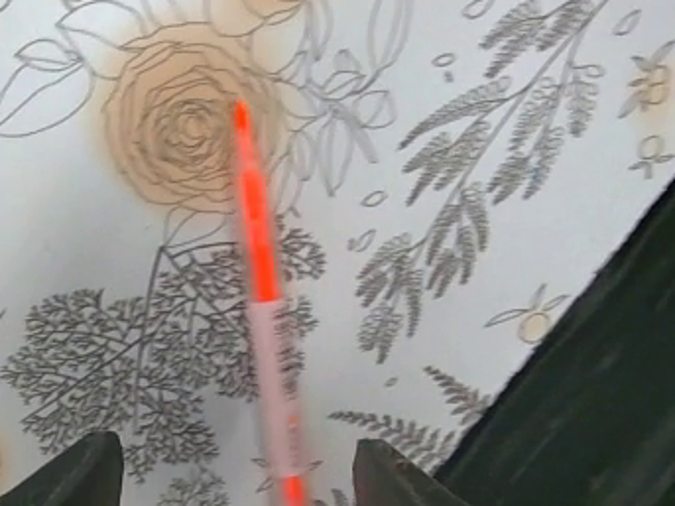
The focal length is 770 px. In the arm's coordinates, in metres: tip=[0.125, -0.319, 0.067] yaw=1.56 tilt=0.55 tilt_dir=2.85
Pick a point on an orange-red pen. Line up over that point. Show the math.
Orange-red pen: at (268, 312)
Spot straight below the gripper: (205, 362)
Error right in the image ≈ 0.016 m
Error up in the image ≈ 0.013 m
Image right, in the arm's axes = (cos(yaw), sin(yaw)) = (cos(1.56), sin(1.56)) = (0.011, 1.000)
Image up, in the arm's axes = (-sin(yaw), cos(yaw)) = (-1.000, 0.011)
Move = error right * image right + error up * image up = 0.016 * (0.011, 1.000) + 0.013 * (-1.000, 0.011) = (-0.013, 0.016) m
Target = tip + move = (0.125, -0.319) + (-0.013, 0.016) = (0.112, -0.303) m
Distance to move = sqrt((-0.013)^2 + 0.016^2) = 0.021 m
Lined up already (within 0.02 m)? 0.021 >= 0.02, so no
